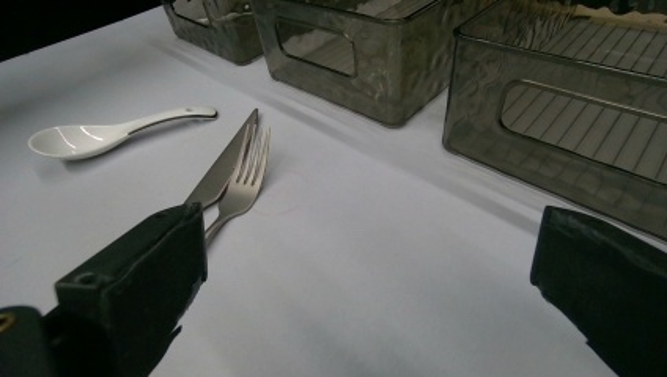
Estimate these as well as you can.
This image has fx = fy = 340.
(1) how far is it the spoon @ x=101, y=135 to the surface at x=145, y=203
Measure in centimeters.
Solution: Approx. 9.2 cm
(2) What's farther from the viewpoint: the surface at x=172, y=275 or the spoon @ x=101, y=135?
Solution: The spoon @ x=101, y=135
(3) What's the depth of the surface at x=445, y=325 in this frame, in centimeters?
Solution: Approx. 14.7 cm
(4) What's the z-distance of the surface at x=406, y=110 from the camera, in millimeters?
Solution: Approx. 242 mm
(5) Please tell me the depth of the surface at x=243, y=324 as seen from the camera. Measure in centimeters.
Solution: Approx. 15.9 cm
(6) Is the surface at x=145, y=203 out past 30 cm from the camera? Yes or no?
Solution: No
